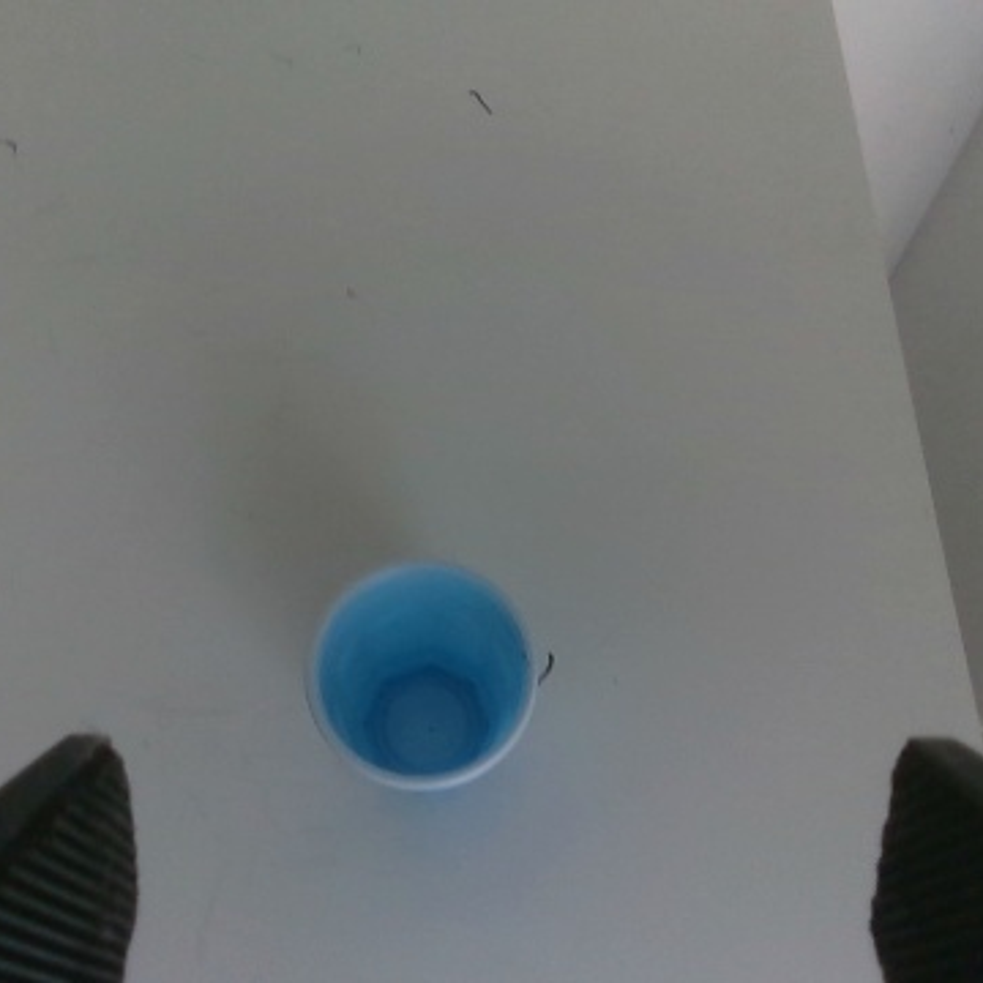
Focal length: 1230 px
The cup at <427, 673>: left or right of the hand? Answer in JSON.
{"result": "left"}
40 centimetres forward along the gripper axis — would that still leave it short of the cup at <427, 673>? Answer in JSON.
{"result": false}
